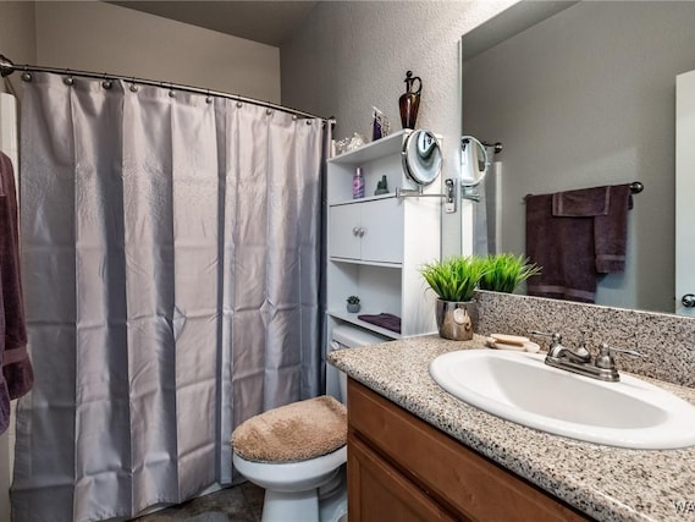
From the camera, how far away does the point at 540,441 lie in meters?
0.55

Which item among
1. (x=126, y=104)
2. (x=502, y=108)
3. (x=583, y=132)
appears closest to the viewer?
(x=583, y=132)

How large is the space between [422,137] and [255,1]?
5.51 feet

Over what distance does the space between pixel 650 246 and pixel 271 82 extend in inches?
107

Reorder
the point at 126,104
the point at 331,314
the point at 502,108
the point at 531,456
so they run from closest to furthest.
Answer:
the point at 531,456, the point at 502,108, the point at 126,104, the point at 331,314

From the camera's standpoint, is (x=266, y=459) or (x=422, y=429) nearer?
(x=422, y=429)

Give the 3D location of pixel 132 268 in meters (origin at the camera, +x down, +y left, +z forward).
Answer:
(0.03, 0.89, 1.48)

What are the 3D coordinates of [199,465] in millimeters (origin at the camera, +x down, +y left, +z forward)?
(944, 683, 1640)

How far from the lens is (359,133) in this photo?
6.19ft

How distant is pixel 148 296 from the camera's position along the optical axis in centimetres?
151

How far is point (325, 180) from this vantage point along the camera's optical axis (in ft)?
6.38

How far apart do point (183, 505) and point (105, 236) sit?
126cm

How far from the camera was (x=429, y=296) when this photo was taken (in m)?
1.39

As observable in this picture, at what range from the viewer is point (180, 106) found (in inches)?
62.1

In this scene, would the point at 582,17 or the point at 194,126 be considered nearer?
the point at 582,17

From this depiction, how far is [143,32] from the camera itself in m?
2.35

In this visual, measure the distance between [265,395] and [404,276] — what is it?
1.01 m

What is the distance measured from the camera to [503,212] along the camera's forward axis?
1.18 m

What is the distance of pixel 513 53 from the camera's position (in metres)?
1.14

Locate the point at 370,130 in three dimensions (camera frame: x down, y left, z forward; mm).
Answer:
(-681, -122, 1838)

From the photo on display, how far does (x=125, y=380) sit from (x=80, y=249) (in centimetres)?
57

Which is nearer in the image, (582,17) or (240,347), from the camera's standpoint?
(582,17)

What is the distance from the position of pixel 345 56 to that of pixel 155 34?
137 cm
